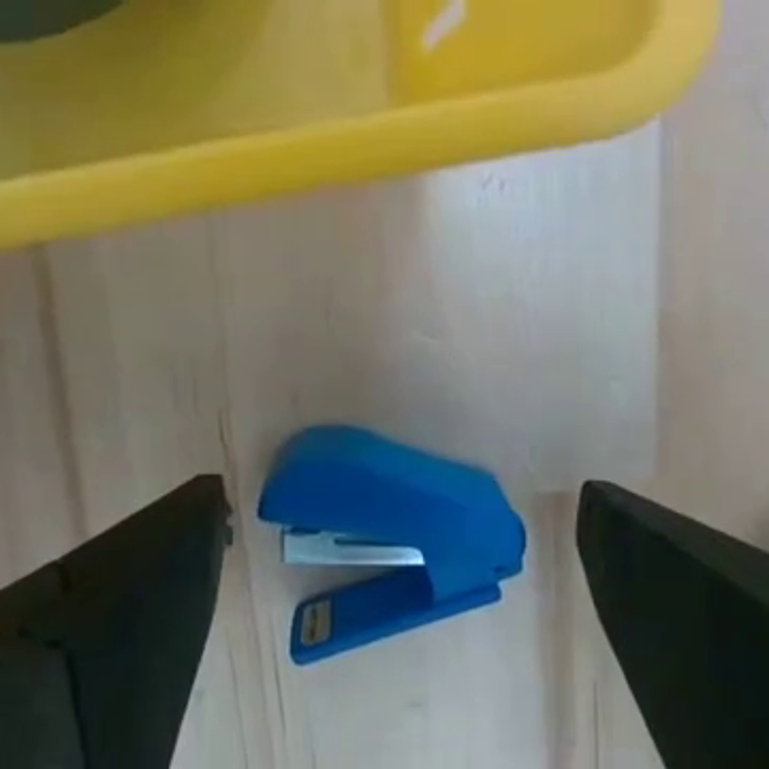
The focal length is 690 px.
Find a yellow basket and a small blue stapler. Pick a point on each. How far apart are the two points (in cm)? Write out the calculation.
Yellow basket: pixel (148, 129), depth ≈ 10.3 cm
Small blue stapler: pixel (391, 537), depth ≈ 10.2 cm
Gap across the image ≈ 7.1 cm
Depth gap = 10.3 − 10.2 = 0.1 cm
Straight-line distance = √(gap across the image² + depth gap²) = √(7.1² + 0.1²) = 7.1 cm
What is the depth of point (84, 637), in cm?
6.1
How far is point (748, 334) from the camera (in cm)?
11.0
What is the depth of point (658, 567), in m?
0.08
